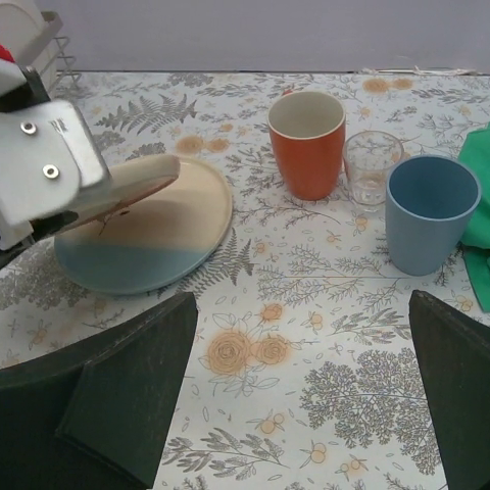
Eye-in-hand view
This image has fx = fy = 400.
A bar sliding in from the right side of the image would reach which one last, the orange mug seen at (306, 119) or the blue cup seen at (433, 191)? the orange mug
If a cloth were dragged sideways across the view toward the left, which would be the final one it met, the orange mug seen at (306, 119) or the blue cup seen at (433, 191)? the orange mug
